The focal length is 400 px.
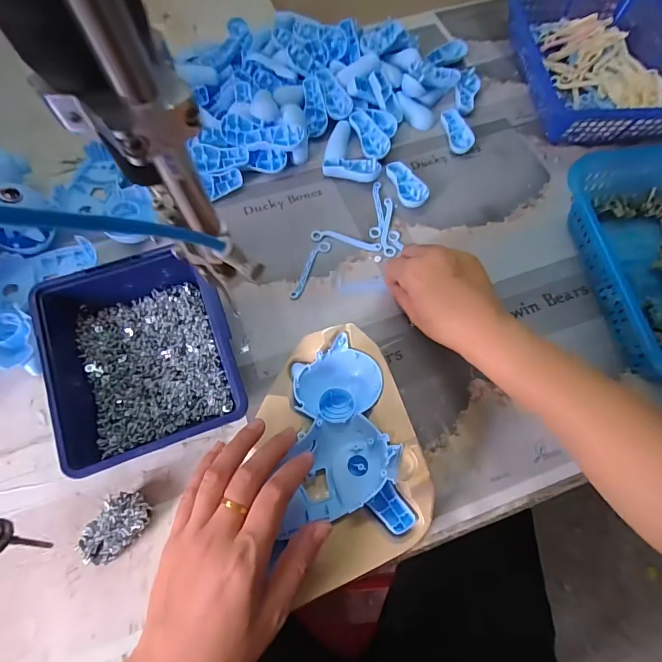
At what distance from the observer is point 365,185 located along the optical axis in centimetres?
48.6

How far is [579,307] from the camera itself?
417 millimetres

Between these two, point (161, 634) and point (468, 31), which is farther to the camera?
point (468, 31)

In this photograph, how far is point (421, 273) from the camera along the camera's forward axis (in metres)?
0.34

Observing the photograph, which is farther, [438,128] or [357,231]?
[438,128]

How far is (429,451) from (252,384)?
0.17 meters

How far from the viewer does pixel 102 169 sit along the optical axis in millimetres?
479

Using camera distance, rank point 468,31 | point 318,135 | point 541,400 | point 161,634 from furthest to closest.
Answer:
point 468,31
point 318,135
point 541,400
point 161,634

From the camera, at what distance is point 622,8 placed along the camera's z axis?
0.58 m

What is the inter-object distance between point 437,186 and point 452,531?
0.37 m

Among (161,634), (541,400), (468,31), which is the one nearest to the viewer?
(161,634)

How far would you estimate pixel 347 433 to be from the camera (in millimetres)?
332

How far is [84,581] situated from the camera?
0.32 metres

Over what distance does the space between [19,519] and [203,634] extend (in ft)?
0.72

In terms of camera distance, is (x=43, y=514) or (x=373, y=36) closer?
(x=43, y=514)

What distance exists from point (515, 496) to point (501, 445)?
0.04m

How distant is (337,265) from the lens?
0.44m

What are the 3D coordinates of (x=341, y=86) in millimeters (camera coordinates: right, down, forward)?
(13, -312, 515)

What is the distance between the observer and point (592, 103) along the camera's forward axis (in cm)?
51.7

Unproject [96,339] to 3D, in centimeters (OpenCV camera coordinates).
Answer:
(-21.2, 0.7, 36.6)

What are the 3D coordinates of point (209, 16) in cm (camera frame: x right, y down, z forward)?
(-18.4, -47.5, 60.9)

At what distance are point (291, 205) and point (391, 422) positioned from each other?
28.5 centimetres

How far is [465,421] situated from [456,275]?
5.37 inches
